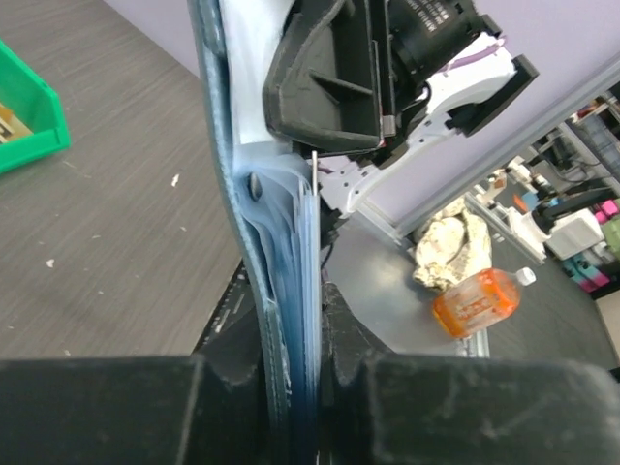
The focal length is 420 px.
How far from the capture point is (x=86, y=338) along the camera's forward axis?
44.4 centimetres

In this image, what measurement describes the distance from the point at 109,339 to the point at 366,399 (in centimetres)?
49.4

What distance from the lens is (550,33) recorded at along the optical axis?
2.261 feet

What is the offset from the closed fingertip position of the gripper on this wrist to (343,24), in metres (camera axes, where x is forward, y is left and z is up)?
(0.033, -0.019, 0.109)

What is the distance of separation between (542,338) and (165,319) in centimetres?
363.4

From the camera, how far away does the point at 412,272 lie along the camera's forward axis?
3.058ft

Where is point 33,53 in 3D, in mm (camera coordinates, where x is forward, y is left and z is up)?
(609, 409, 264)

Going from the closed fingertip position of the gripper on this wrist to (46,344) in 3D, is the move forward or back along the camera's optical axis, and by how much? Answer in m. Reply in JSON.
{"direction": "forward", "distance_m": 0.268}

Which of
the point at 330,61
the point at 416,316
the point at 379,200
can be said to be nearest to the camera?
the point at 330,61

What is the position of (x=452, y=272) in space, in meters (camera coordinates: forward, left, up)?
(0.942, -0.321, -0.090)

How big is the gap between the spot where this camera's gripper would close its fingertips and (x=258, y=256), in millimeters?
76

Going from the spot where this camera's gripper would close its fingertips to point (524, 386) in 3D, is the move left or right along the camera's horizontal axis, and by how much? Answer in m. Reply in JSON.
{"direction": "right", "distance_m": 0.021}

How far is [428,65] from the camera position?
261 mm

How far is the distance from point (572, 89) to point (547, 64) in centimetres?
6.5

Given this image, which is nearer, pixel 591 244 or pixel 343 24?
pixel 343 24

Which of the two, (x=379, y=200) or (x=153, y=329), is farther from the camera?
(x=379, y=200)

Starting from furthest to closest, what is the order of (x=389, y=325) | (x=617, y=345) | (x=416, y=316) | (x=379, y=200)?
(x=617, y=345) > (x=379, y=200) > (x=416, y=316) > (x=389, y=325)

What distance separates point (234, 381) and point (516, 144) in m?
0.86

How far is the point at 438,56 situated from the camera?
25.9cm

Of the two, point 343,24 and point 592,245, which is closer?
point 343,24

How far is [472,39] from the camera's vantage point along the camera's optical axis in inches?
10.36

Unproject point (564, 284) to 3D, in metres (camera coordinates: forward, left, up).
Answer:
(4.542, -2.760, -0.564)

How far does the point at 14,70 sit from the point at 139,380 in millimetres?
609

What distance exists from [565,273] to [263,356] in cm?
555.2

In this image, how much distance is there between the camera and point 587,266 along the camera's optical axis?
477.4 centimetres

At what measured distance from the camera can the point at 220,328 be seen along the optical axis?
554mm

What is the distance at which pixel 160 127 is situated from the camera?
2.274ft
